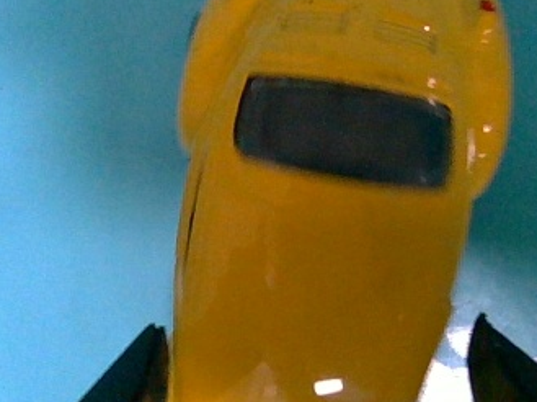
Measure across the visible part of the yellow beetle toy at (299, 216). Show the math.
Actual span: about 3.7 cm
Edges: (185, 195), (463, 246)
Span in the image = sqrt((463 - 185)^2 + (246 - 195)^2) = 283 px
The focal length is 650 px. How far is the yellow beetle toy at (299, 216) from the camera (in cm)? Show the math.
Depth = focal length * actual span / span in the image = 650 * 3.7 / 283 = 8.5 cm
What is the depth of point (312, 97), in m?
0.08
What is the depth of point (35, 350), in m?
0.16
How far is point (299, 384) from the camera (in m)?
0.08
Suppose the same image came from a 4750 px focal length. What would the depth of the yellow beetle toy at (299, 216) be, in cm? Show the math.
Depth = focal length * actual span / span in the image = 4750 * 3.7 / 283 = 62.1 cm
